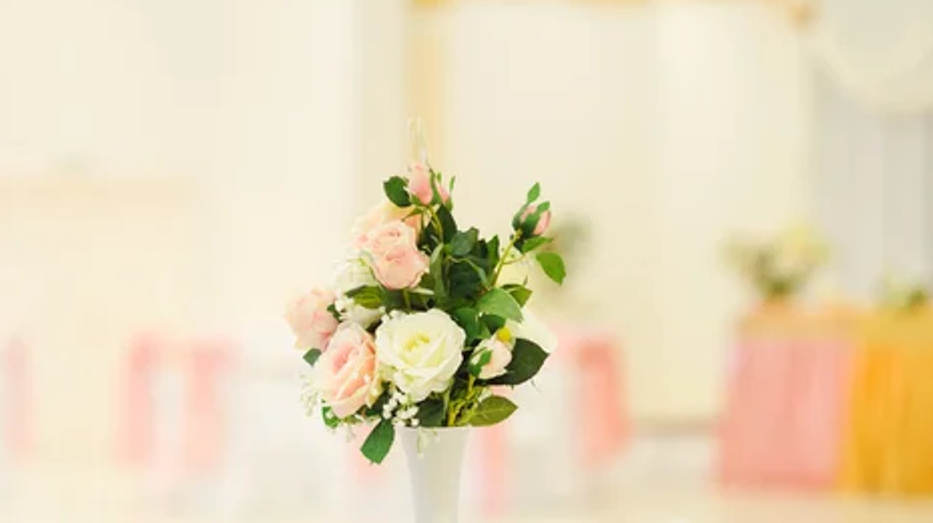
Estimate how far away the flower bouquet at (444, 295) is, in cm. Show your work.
Opposite edges: (421, 162), (421, 429)
Actual size ≈ 27.7 cm
Size in pixels = 429 - 162 = 267 px
Focal length ≈ 1810 px
Distance = focal length * actual size / size in pixels = 1810 * 27.7 / 267 = 187.8 cm
